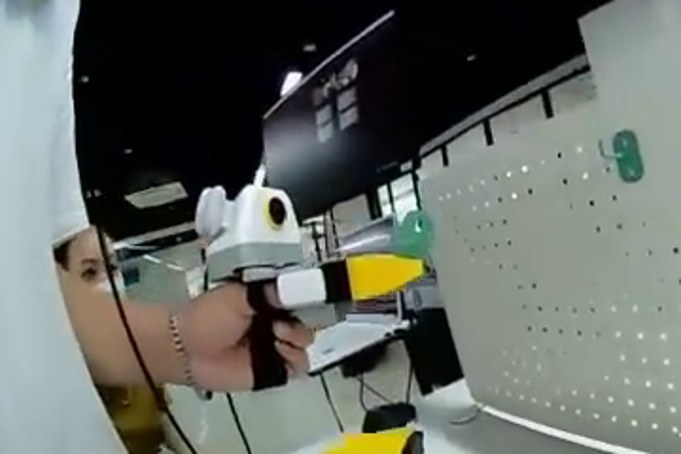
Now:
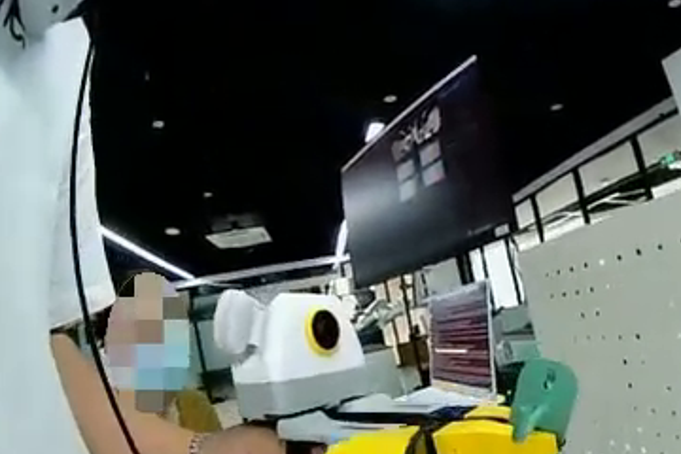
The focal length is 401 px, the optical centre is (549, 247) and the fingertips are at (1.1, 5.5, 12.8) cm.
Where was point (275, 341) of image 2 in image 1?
[244, 212]
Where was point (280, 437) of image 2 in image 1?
[244, 282]
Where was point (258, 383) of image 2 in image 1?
[229, 247]
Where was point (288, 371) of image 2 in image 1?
[252, 235]
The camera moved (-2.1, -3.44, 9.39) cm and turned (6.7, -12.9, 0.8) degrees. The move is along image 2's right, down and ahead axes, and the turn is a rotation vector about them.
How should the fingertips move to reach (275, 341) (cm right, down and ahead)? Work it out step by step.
In image 1: (244, 212)
Lens distortion: too large to triangulate
Depth by eye ≈ 15.6 cm
Right of the camera ≈ -13.2 cm
Down from the camera ≈ 4.5 cm
Offset = (right, down, depth) - fingertips = (-13.2, 4.5, 15.6) - (1.1, 5.5, 12.8) = (-14.3, -1.0, 2.8) cm
Between the fingers? no
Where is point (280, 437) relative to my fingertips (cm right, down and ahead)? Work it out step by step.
In image 1: (244, 282)
Lens distortion: too large to triangulate
Depth by eye ≈ 14.3 cm
Right of the camera ≈ -12.8 cm
Down from the camera ≈ 9.1 cm
Offset = (right, down, depth) - fingertips = (-12.8, 9.1, 14.3) - (1.1, 5.5, 12.8) = (-13.9, 3.6, 1.5) cm
Between the fingers? no
